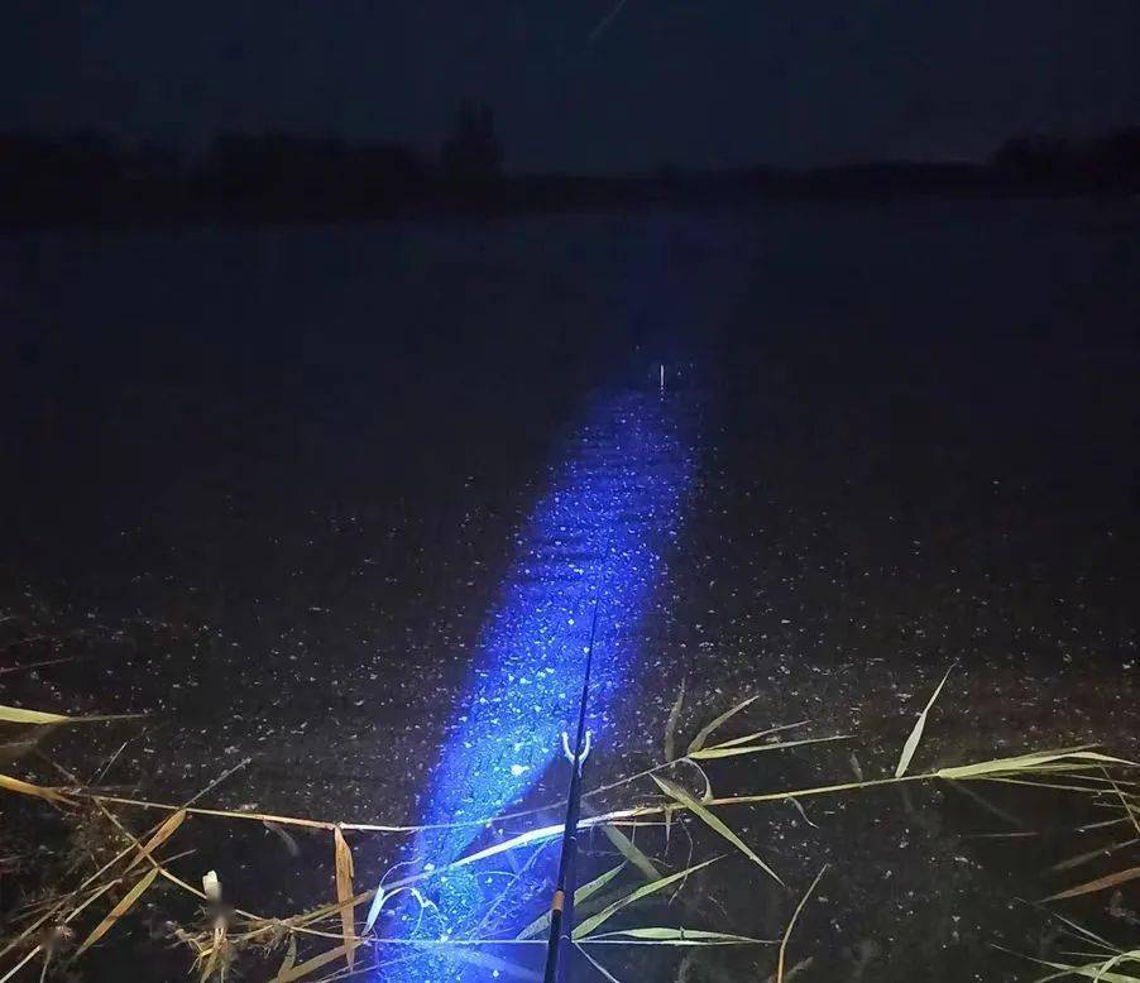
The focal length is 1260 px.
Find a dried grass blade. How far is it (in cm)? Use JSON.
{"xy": [679, 938], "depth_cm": 173.6}
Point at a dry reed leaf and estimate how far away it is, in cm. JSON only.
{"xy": [758, 748], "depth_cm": 205.2}
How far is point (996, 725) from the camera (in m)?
2.098
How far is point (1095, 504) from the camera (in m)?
2.835
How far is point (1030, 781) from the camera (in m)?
1.975
